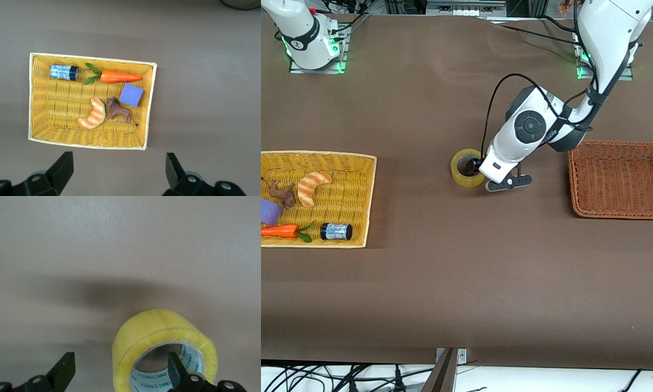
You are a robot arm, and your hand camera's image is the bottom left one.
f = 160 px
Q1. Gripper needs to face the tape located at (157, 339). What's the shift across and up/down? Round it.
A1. Aiming the tool tip at the tape located at (157, 339) without moving forward requires 0.03m to the right and 0.03m up.

